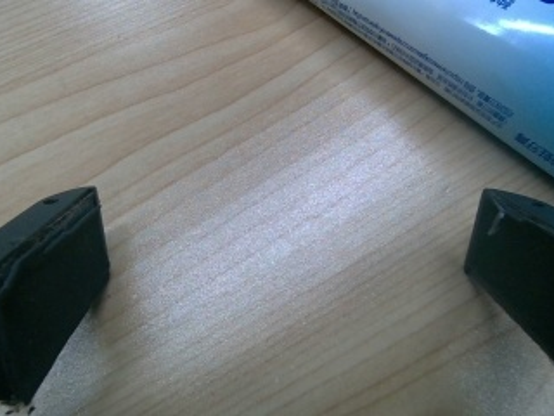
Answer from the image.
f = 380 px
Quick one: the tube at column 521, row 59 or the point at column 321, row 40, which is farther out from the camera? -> The point at column 321, row 40.
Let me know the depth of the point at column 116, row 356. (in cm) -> ~8.8 cm.
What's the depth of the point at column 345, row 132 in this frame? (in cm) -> ~11.6 cm.
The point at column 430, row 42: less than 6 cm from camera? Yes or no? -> No.
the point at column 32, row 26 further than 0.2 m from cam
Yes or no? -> No.
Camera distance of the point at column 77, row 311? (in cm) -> ~7.4 cm.
